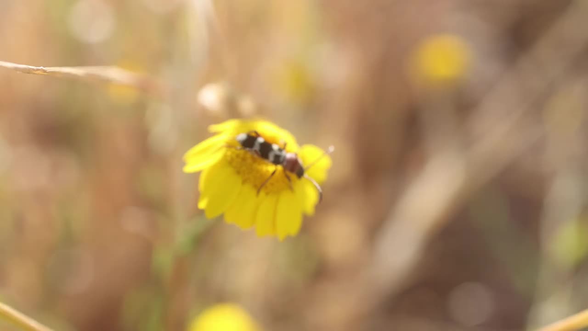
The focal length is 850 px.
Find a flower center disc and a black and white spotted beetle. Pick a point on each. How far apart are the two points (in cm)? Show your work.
Flower center disc: at (258, 171), depth ≈ 12.1 cm
Black and white spotted beetle: at (279, 157), depth ≈ 12.3 cm
Offset across the image ≈ 0.3 cm
Depth offset = 12.3 − 12.1 = 0.2 cm
Straight-line distance = √(offset across the image² + depth offset²) = √(0.3² + 0.2²) = 0.4 cm
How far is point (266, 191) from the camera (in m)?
0.121
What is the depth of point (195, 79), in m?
0.142
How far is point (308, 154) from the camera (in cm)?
13.1
